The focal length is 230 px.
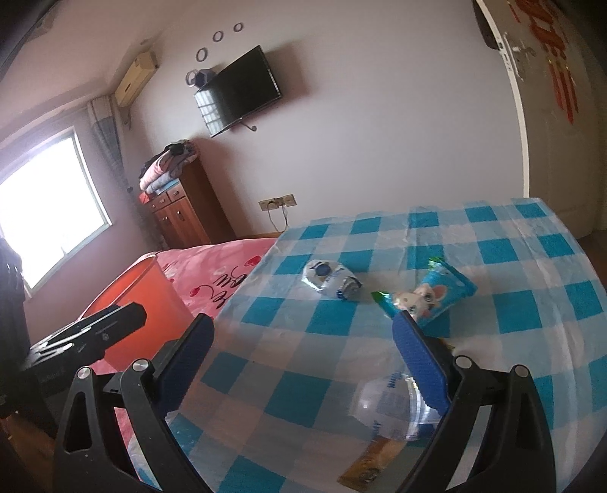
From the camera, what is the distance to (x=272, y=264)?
0.45m

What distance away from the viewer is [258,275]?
0.43 meters

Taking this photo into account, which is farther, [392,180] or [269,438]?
[392,180]

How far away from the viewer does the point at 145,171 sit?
1734 mm

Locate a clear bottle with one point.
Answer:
[395, 413]

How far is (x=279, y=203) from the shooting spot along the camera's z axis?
72.11 inches

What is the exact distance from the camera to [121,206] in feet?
6.87

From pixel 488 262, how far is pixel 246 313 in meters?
0.36

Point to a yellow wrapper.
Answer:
(360, 470)

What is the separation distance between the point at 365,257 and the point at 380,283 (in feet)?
0.23

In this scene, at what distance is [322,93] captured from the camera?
3.871ft

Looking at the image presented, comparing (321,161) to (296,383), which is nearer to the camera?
(296,383)

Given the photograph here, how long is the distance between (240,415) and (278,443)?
0.06 meters

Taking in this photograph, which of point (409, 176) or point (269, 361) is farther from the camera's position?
point (409, 176)

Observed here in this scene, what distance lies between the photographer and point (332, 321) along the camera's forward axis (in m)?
0.28

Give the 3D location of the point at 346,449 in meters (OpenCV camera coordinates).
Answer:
(0.034, 0.166, 0.141)

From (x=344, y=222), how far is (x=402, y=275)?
0.719 ft

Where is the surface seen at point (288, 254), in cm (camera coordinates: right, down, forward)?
(-3.4, 0.7, 45.6)

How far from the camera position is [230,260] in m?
0.79
